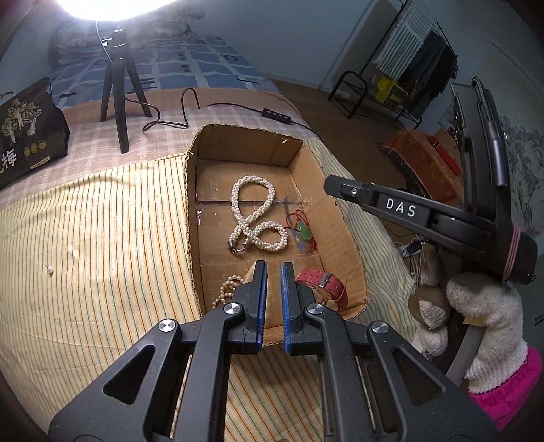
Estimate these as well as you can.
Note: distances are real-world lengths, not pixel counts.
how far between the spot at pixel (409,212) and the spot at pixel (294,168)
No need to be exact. roughly 0.26 m
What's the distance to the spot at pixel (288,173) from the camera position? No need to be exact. roughly 0.34 m
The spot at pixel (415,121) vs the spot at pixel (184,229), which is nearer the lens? the spot at pixel (184,229)
